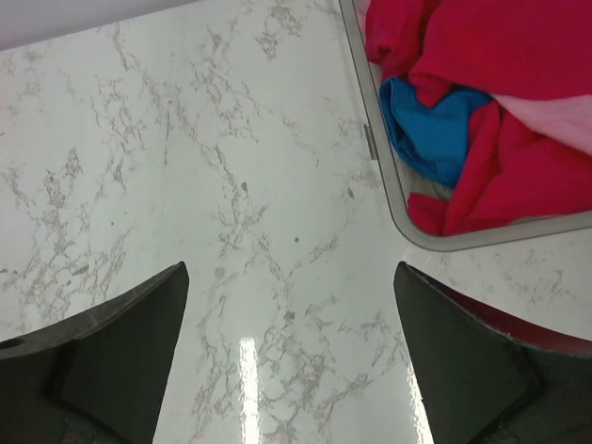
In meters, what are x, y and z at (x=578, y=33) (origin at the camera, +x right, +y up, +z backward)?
(0.238, 0.159, -0.308)

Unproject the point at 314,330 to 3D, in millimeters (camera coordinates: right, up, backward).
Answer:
(20, -113, -383)

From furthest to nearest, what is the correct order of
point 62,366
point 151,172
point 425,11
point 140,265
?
point 151,172 → point 140,265 → point 425,11 → point 62,366

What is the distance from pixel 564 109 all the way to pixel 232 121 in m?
0.35

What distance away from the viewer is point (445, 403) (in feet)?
0.33

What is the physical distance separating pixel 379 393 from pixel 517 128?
0.28 meters

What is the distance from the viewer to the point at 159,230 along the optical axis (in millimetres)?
458

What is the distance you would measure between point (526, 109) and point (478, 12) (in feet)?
0.33

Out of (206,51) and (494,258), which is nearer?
(494,258)

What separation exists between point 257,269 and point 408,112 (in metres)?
0.23

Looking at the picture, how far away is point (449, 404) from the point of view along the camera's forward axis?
9.9 centimetres

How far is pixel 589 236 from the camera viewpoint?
1.150 ft

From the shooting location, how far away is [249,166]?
455mm

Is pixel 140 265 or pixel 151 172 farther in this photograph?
pixel 151 172

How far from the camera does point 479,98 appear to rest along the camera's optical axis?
35.9 centimetres

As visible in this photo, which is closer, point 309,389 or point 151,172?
point 309,389

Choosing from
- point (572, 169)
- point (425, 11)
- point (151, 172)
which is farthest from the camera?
point (151, 172)

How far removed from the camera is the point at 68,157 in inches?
20.78

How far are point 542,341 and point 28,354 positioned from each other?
0.10 meters

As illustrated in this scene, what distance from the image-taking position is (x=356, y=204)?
411mm

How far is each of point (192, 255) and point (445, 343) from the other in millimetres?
376

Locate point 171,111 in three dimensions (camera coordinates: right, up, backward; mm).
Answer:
(-172, 153, -508)

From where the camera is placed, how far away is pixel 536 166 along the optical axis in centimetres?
30.6
